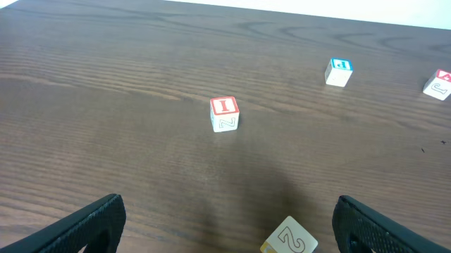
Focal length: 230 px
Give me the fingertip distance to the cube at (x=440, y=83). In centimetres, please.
41.4 centimetres
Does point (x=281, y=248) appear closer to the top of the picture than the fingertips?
no
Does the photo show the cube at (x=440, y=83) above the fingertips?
yes
